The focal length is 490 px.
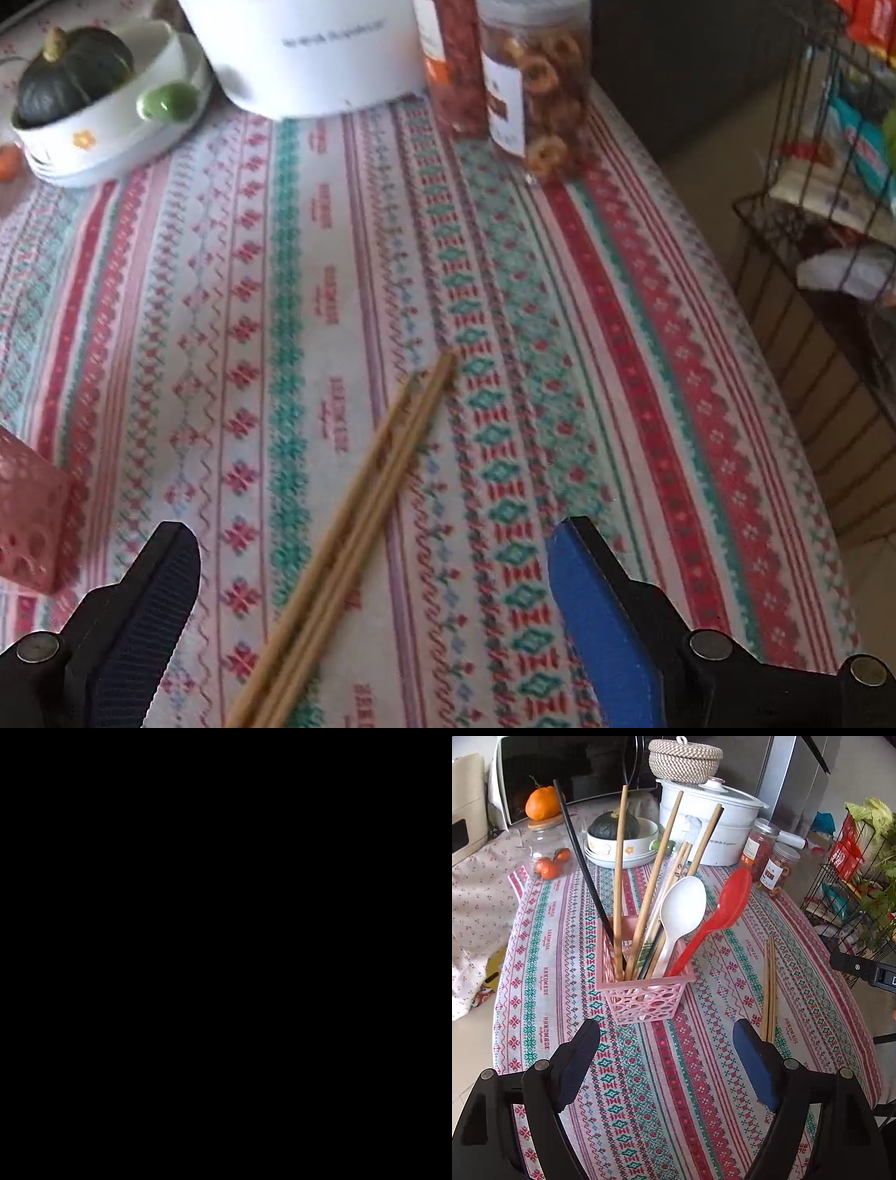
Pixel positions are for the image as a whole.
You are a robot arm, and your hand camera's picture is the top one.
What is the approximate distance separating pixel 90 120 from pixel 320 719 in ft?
1.296

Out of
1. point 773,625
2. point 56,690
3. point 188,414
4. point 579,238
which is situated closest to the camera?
point 56,690

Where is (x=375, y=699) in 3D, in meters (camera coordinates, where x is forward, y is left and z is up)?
(0.198, 0.025, -0.129)

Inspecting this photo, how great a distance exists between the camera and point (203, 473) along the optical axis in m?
0.258

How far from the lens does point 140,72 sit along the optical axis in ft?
1.205

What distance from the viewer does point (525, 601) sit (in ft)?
0.707

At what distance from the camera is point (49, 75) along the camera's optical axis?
12.72 inches

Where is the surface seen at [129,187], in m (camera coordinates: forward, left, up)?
(0.384, 0.238, 0.136)

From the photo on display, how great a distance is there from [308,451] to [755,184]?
2.500 ft

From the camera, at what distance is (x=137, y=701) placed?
0.074 meters

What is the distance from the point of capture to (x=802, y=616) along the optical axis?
191 mm

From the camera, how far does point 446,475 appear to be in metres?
0.249

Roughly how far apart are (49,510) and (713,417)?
1.047 feet

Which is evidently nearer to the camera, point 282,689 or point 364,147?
point 282,689

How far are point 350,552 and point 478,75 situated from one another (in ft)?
0.890

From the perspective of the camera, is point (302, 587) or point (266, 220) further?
point (266, 220)

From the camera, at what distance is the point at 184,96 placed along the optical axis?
334 mm
